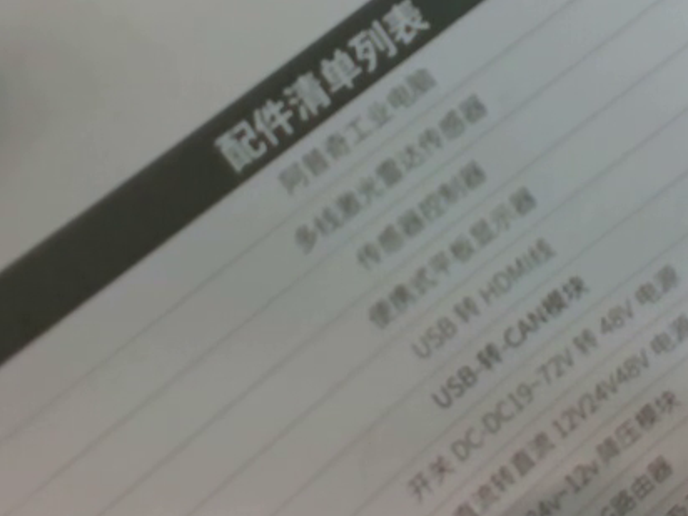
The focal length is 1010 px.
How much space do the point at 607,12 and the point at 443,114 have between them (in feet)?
0.079

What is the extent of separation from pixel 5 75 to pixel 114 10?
0.014 meters

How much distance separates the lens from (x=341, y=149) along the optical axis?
11.6 cm

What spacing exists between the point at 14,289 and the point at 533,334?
0.059 meters

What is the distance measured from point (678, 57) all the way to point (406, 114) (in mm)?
35

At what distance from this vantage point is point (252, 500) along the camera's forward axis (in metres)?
0.115

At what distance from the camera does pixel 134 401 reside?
11.3 centimetres

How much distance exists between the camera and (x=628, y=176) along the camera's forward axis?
12.1 centimetres

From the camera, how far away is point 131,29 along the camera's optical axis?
114 mm

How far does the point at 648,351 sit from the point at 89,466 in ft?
0.218

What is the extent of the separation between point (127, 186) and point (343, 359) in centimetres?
3.1

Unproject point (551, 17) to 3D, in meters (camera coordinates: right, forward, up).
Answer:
(0.025, 0.120, 0.029)

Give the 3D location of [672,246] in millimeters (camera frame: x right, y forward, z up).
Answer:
(40, 122, 1)

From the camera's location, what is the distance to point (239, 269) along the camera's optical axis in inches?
4.51

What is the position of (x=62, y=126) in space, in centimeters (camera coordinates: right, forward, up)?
(-3.1, 11.2, 1.5)

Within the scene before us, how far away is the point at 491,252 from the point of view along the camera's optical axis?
0.119m

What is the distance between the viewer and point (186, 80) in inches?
4.50

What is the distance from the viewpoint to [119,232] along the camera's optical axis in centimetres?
11.3
